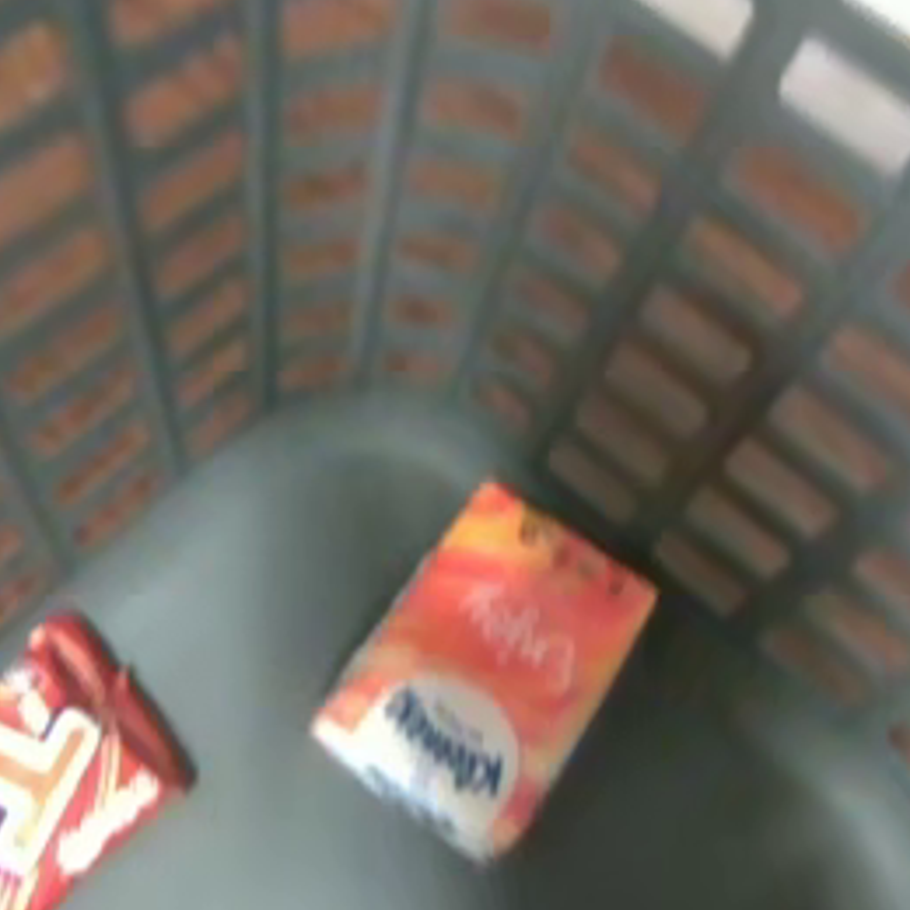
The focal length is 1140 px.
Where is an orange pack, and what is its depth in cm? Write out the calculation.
Pixel: (484, 663)
Opposite edges: (400, 802), (582, 537)
Span in the image = sqrt((582 - 400)**2 + (802 - 537)**2) = 321 px
Actual span ~ 7.9 cm
Depth = focal length * actual span / span in the image = 1140 * 7.9 / 321 = 28.1 cm
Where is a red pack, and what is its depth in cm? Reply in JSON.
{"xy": [36, 771], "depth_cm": 25.8}
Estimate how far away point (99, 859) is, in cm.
25.5
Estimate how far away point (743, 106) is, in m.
0.203
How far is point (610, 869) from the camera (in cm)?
27.6
